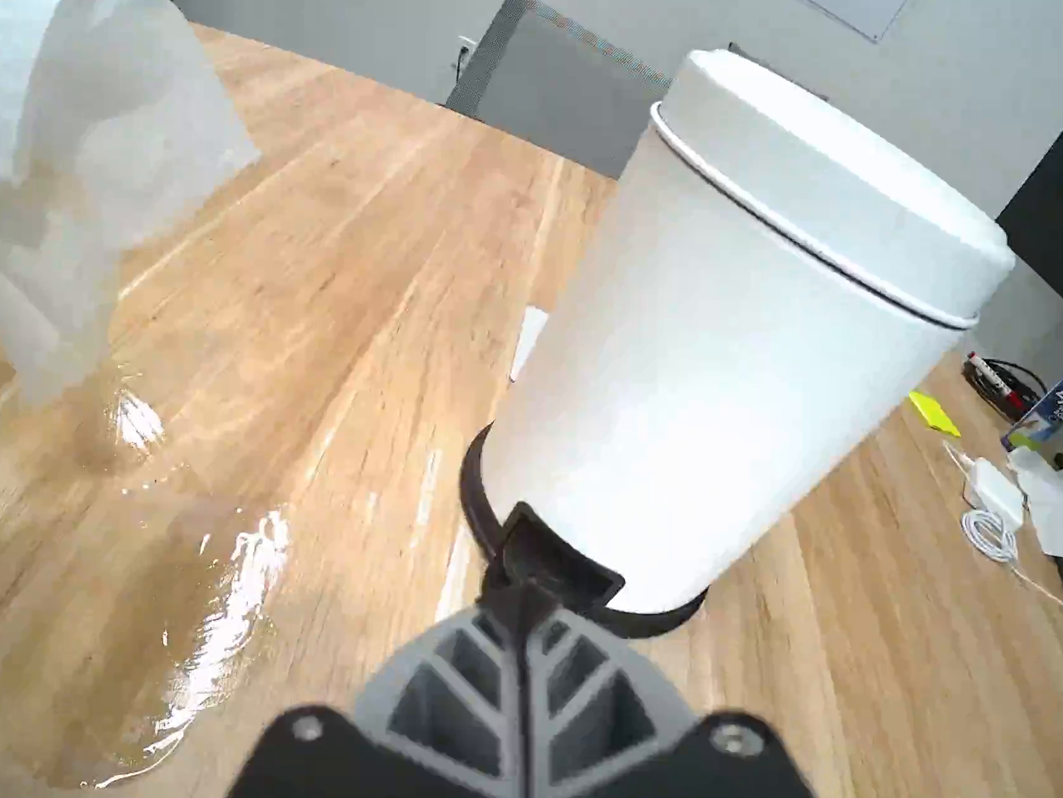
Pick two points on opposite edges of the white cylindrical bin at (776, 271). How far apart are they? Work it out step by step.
True size ≈ 14.6 cm
Edge pixels: (581, 262), (852, 446)
Size in pixels = √((852 - 581)² + (446 - 262)²) = 328 px
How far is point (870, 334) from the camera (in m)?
0.214
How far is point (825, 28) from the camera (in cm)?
212.6
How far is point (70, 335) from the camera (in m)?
0.155
